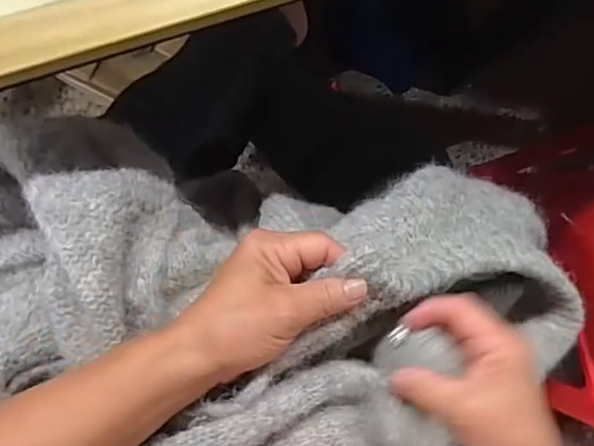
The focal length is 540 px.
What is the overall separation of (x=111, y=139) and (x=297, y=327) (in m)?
0.19

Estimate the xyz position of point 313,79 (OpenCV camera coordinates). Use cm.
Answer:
(3.5, -28.1, 110.8)

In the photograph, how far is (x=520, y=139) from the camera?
1006 millimetres

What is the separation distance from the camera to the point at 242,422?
0.29 meters

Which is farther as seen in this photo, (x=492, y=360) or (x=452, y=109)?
(x=452, y=109)

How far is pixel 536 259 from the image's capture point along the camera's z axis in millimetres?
364

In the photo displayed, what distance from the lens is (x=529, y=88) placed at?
0.97 m

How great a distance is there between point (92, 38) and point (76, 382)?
175mm

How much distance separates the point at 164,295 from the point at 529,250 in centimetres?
24.9

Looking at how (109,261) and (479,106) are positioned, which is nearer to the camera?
(109,261)

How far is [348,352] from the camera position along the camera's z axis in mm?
349

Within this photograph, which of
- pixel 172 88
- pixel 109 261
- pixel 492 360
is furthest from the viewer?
pixel 172 88

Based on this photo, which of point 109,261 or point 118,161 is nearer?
point 109,261

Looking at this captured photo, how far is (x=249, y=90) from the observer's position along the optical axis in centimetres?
59.7

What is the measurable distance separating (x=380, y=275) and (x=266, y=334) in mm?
72

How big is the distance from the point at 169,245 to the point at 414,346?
169 millimetres

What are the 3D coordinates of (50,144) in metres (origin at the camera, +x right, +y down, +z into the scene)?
(-0.154, -0.048, 0.366)

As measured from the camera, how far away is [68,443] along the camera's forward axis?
0.26 metres

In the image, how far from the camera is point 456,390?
11.66 inches

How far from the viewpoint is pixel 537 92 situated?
0.98 meters

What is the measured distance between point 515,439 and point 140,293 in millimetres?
235

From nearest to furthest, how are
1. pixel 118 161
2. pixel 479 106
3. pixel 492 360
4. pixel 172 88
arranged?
pixel 492 360, pixel 118 161, pixel 172 88, pixel 479 106

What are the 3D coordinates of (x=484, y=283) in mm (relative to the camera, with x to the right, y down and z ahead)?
(143, 46, 398)
